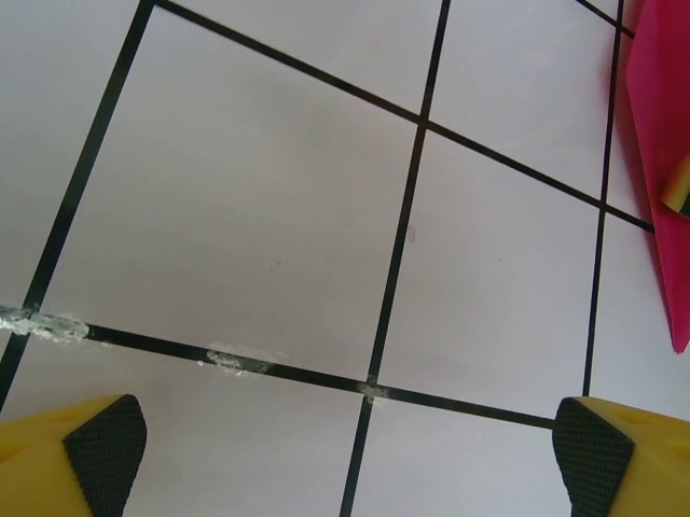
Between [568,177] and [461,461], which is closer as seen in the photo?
[461,461]

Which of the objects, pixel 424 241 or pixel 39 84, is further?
pixel 424 241

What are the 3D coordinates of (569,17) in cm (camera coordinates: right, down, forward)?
(10.9, -11.7, 20.3)

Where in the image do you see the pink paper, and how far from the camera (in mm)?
(652,129), 208 mm

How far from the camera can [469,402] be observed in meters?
0.155

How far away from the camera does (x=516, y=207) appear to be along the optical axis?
0.573ft

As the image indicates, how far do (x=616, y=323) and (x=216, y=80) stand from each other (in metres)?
0.192

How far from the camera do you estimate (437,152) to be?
162 mm

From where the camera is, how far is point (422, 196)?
0.157 metres

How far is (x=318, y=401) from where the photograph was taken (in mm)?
133

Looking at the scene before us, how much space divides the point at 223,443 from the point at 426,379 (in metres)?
0.070

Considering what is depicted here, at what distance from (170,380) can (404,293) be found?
0.261 feet

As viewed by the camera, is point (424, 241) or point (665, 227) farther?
point (665, 227)

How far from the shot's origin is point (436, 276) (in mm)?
155

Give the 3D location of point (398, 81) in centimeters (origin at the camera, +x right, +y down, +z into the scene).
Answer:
(2.1, -6.8, 16.0)

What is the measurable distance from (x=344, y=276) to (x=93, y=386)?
0.256 feet

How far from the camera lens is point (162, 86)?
12.7 centimetres

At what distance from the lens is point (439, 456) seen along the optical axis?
147 millimetres
